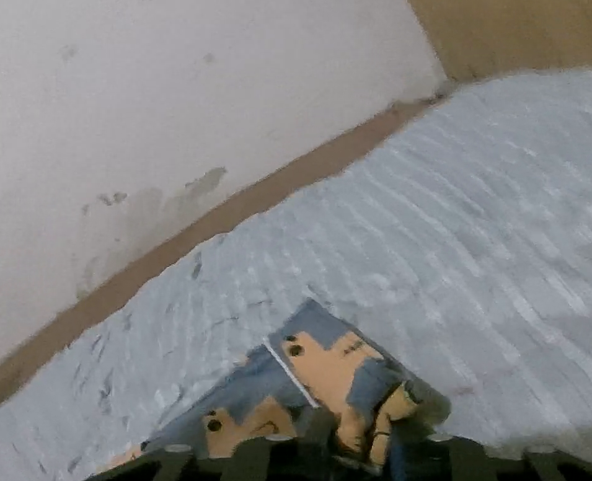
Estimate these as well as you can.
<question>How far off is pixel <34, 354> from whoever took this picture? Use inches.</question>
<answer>48.4 inches</answer>
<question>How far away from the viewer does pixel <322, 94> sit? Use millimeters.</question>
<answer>1403 millimeters</answer>
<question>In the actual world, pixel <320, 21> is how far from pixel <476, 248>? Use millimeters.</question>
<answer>1285 millimeters</answer>
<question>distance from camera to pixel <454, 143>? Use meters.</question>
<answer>0.434 meters</answer>
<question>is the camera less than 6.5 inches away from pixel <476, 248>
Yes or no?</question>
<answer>no</answer>
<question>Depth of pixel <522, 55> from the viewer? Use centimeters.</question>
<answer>84.9 centimeters</answer>
